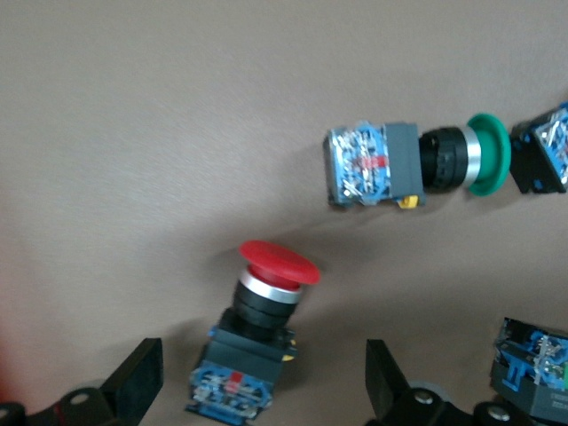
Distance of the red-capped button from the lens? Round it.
14 centimetres
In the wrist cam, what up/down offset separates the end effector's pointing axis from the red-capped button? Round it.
Up by 4 centimetres
